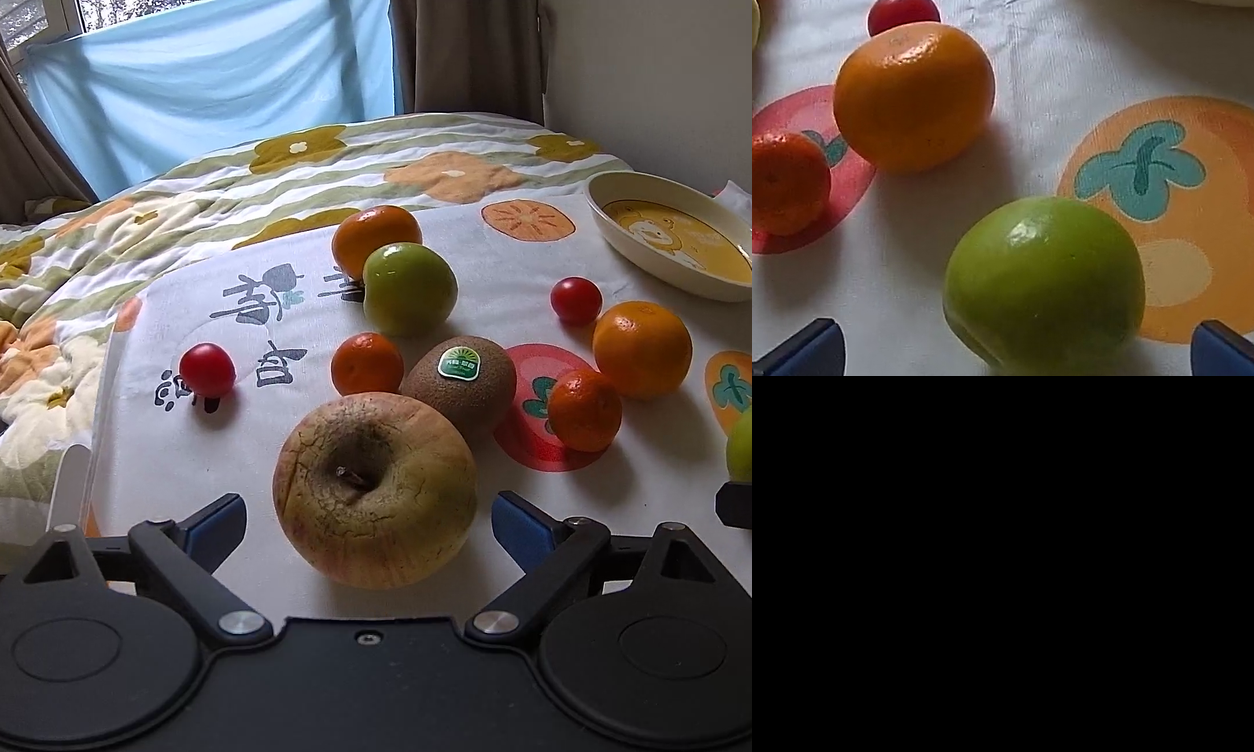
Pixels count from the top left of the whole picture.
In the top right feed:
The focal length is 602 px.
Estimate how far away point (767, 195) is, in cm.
20.2
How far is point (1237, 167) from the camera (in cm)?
20.4
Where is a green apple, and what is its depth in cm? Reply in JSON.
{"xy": [1044, 291], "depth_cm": 14.5}
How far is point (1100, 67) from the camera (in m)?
0.242
